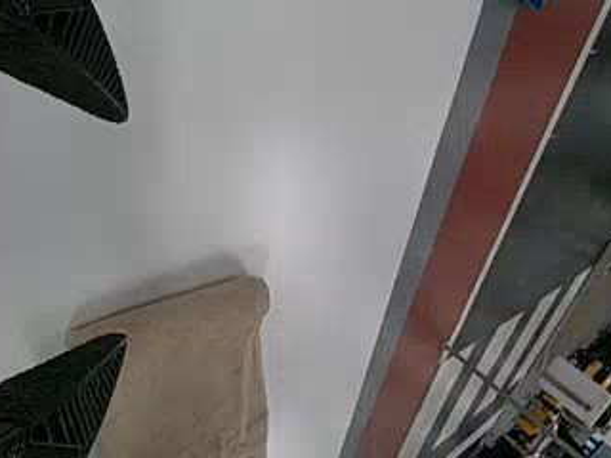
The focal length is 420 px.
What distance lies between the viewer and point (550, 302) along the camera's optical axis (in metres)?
5.214

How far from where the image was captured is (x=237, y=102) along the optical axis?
0.308 m

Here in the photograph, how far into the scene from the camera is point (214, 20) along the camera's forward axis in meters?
0.268

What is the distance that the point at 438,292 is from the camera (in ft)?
9.428

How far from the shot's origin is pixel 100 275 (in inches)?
12.20

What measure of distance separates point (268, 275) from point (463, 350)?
3.948m

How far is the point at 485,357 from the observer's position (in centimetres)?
458.8

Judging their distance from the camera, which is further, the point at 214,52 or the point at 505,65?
the point at 505,65

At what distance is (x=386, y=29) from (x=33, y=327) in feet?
1.222

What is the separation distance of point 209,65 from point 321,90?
0.106m

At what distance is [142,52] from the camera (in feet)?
0.823

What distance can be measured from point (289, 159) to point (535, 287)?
4740 millimetres

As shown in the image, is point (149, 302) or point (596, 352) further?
point (596, 352)

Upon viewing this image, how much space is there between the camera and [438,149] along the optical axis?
197.4cm

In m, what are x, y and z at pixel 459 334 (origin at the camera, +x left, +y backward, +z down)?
(-1.337, -3.643, 0.925)

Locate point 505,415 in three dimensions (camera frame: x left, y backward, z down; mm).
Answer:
(-3466, -7264, 3243)

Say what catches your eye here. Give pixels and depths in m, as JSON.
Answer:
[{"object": "towel", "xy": [191, 382], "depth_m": 0.385}]

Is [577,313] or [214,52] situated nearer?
[214,52]
